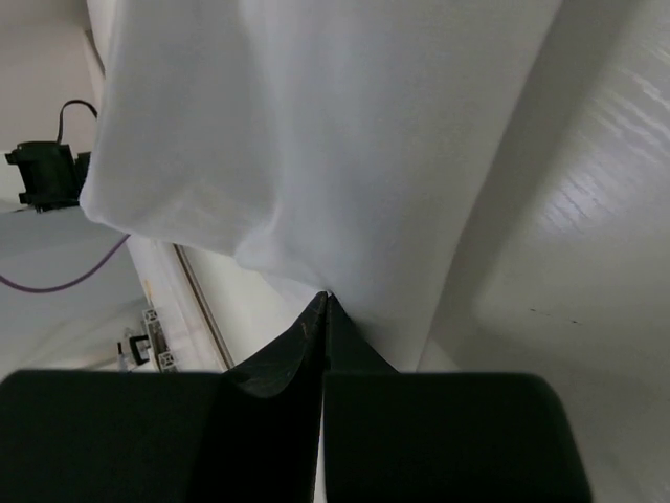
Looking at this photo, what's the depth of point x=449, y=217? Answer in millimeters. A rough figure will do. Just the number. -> 110
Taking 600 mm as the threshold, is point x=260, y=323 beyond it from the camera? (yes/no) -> No.
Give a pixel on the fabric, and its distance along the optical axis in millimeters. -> x=314, y=126, 142 mm
